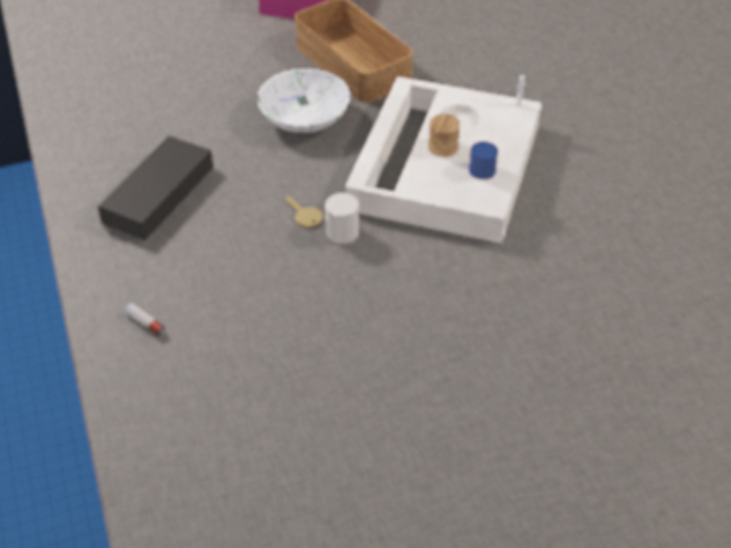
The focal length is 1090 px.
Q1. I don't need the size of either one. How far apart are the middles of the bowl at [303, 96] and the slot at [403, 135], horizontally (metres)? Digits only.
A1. 0.128

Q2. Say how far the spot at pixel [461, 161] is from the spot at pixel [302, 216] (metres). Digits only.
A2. 0.172

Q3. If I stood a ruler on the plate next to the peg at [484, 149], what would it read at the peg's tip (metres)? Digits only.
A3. 0.028

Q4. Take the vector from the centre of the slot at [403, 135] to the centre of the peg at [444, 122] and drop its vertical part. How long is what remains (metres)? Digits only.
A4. 0.046

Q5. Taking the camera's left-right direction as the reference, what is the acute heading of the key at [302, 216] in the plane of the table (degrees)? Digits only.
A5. 33

